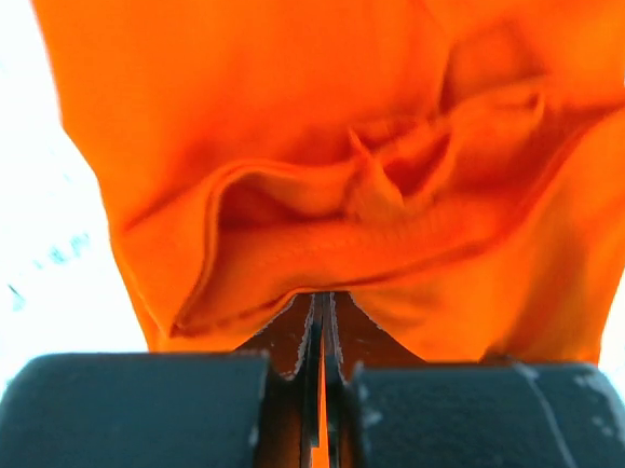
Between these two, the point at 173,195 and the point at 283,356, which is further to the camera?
the point at 173,195

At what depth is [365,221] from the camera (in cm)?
14.6

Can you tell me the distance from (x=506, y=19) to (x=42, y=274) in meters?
0.172

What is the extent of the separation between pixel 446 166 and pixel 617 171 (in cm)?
7.0

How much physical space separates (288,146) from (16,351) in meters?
0.114

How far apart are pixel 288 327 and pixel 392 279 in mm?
63

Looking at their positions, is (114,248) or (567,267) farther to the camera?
(567,267)

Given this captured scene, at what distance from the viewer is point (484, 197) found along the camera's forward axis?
0.152 metres

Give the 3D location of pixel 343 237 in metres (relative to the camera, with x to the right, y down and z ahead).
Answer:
(0.011, 0.001, 0.144)

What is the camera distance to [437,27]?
0.132 m

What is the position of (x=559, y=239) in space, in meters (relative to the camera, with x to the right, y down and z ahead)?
(0.097, 0.002, 0.161)

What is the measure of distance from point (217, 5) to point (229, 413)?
0.119m

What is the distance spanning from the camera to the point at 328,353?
0.268ft

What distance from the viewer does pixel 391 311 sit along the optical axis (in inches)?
6.14

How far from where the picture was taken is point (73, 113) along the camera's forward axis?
0.121m

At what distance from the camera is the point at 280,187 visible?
138mm

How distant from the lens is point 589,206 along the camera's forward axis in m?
0.158

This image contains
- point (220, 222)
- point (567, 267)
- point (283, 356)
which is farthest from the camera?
point (567, 267)

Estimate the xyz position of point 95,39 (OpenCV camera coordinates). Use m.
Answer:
(-0.059, -0.053, 0.116)

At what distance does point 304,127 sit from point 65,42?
0.070 m

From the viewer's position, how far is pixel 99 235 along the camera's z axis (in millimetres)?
138

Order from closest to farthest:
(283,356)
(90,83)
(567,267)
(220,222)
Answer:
(283,356)
(90,83)
(220,222)
(567,267)

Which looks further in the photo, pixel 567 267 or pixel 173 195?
pixel 567 267
